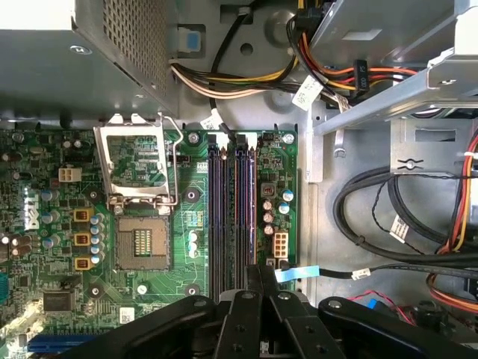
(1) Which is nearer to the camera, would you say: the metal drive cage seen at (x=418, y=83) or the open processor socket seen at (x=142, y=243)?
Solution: the metal drive cage
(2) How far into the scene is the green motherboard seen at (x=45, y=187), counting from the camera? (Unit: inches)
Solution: 8.8 in
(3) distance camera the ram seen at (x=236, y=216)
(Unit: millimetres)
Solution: 222 mm
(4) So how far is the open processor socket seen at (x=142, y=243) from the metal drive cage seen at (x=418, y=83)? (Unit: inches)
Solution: 8.0 in
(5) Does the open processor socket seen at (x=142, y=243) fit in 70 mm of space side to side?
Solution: yep
